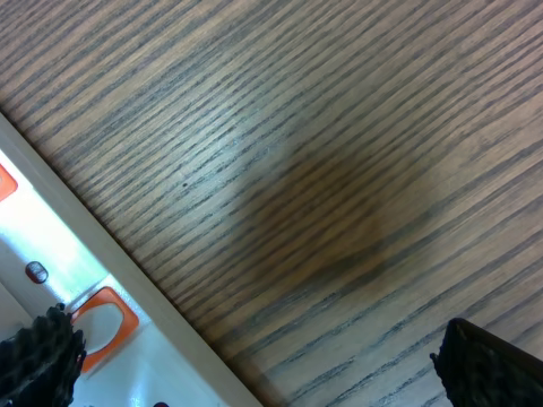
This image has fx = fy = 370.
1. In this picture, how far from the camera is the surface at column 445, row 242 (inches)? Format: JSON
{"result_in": 4.9}
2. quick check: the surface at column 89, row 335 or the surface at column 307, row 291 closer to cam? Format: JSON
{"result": "surface at column 89, row 335"}
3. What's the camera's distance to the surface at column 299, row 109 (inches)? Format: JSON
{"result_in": 4.9}
